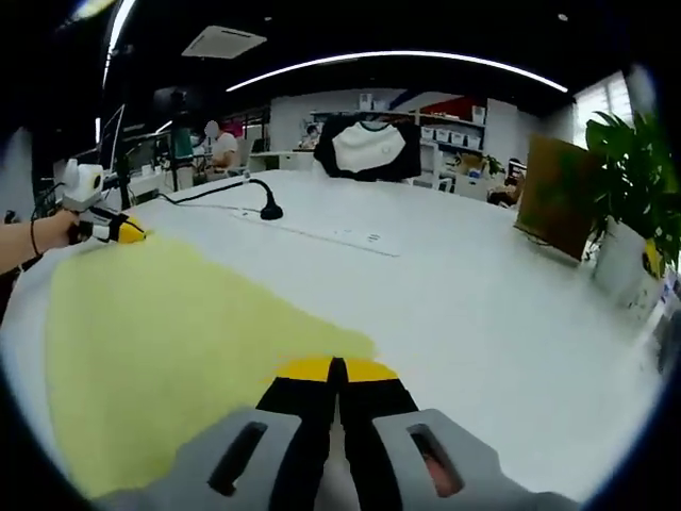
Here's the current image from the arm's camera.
Please estimate how far the spot at pixel (458, 98) lies from the spot at pixel (177, 99). [inches]
190.5
What's the camera depth reading for the spot at pixel (435, 360), in inches?
4.7
How far does the camera sit from the spot at pixel (177, 99), in inches?
46.2
Estimate the distance between the camera and the spot at pixel (458, 98). [inches]
131.2
Give the 3D distance separating the spot at pixel (435, 360) and the spot at pixel (366, 115). [inches]
212.7
Compute the depth of the spot at pixel (512, 246) in camera coordinates. [inches]
11.9
